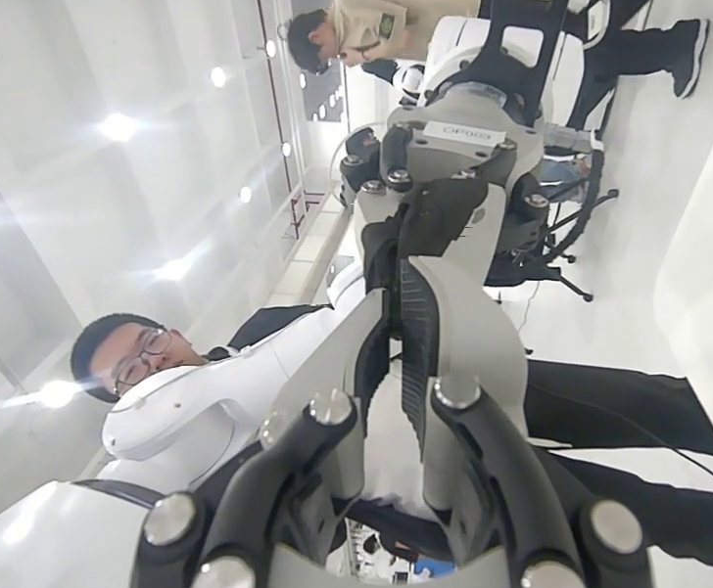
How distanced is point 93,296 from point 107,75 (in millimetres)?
2026

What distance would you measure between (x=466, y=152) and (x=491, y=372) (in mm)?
110

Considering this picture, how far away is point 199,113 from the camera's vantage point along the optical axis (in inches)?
198.12

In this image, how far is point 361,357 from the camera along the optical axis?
0.100 meters

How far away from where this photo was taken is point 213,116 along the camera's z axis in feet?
17.029

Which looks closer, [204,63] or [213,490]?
[213,490]

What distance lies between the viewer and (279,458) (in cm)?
7.8

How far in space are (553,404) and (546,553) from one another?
816 mm

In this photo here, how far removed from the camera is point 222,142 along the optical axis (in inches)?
209.69

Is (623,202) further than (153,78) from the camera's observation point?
No

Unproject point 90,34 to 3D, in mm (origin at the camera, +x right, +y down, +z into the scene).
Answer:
(-2299, -2278, 4004)

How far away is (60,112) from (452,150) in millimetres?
4696

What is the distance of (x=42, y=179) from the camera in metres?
3.797

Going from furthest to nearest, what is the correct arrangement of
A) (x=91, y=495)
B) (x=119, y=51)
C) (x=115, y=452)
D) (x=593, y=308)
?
(x=119, y=51), (x=593, y=308), (x=115, y=452), (x=91, y=495)

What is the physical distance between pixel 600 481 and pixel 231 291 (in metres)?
5.221

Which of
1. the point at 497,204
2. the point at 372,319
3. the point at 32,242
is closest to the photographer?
the point at 372,319

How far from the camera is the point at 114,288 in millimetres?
4401

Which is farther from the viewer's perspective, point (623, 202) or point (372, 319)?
point (623, 202)

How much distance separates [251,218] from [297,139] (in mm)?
1468

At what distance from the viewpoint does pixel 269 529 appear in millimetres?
68

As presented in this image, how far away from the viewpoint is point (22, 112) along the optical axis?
363.9 cm

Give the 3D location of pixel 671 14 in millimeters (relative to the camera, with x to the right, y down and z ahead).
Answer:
(1462, -1296, 1870)

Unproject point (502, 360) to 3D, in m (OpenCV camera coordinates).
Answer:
(0.033, 0.015, 0.096)
